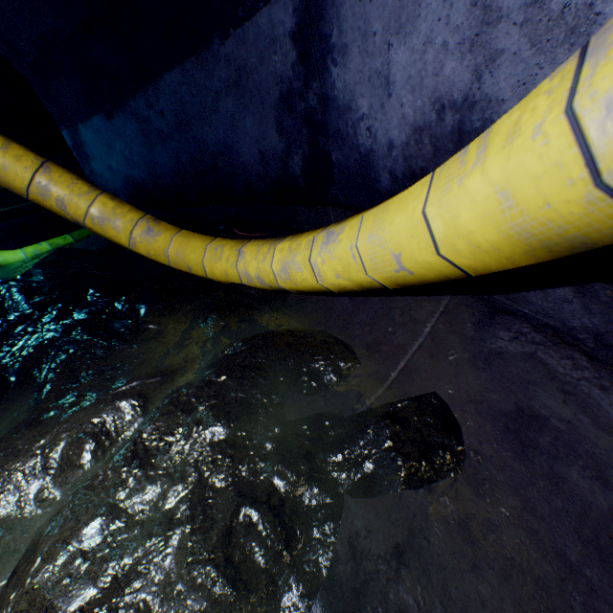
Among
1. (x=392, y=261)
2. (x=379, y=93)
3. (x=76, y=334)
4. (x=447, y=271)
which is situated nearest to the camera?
(x=447, y=271)

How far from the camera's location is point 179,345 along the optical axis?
2281 mm

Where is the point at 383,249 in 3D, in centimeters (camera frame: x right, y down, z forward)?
(32, -23, 126)

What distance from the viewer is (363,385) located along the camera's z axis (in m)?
1.55

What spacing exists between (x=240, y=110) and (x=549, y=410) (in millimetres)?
3736

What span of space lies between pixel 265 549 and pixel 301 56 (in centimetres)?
310

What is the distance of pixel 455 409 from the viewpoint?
4.06 ft

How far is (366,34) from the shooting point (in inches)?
70.0

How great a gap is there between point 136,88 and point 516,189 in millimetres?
5505

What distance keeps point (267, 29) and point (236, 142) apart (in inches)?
51.7

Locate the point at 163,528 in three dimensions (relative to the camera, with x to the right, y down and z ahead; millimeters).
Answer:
(-523, 810, 1120)

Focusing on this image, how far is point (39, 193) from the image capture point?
8.92 ft

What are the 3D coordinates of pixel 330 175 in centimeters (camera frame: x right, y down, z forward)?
(22, -118, 276)

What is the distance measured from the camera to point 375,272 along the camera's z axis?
138 cm

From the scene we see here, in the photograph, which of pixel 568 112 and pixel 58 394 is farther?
pixel 58 394

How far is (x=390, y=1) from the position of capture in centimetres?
155

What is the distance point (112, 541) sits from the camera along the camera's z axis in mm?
1089

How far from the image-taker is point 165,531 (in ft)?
3.64

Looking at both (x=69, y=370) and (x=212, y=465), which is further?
(x=69, y=370)

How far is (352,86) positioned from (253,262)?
4.55 feet

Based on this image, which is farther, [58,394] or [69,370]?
[69,370]

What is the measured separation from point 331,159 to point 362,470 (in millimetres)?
2420

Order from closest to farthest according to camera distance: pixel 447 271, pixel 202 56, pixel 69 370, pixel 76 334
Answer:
pixel 447 271, pixel 69 370, pixel 76 334, pixel 202 56
